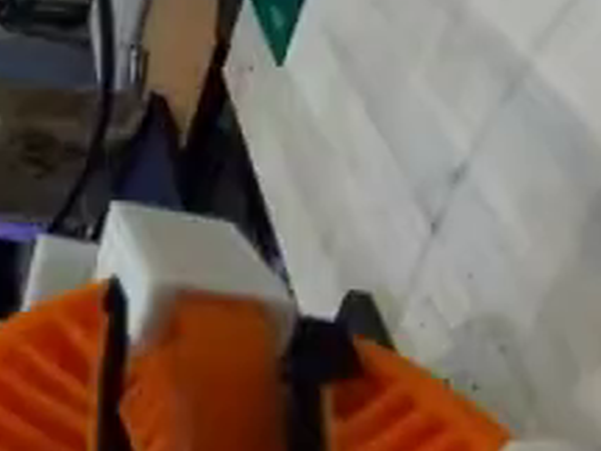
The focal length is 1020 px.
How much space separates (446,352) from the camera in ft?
1.457

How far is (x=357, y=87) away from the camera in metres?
0.600

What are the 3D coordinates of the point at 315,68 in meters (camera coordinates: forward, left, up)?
(0.679, -0.009, 0.103)

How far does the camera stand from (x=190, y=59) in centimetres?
156.3

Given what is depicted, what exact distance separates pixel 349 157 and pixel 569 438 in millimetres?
273

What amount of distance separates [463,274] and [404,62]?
14.7 centimetres

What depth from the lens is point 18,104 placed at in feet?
4.831

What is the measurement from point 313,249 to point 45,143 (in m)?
0.938

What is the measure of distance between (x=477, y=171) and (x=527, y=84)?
0.044 m

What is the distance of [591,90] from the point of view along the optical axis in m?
0.381

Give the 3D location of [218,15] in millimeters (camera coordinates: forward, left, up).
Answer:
(1442, 118, 296)

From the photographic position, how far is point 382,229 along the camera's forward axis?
533 millimetres

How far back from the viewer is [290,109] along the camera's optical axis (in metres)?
0.717

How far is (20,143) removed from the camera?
146.3cm

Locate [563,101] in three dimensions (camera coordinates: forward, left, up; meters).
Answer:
(0.397, -0.098, 0.046)

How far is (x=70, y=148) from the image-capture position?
148.1cm

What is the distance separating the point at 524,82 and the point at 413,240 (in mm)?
102
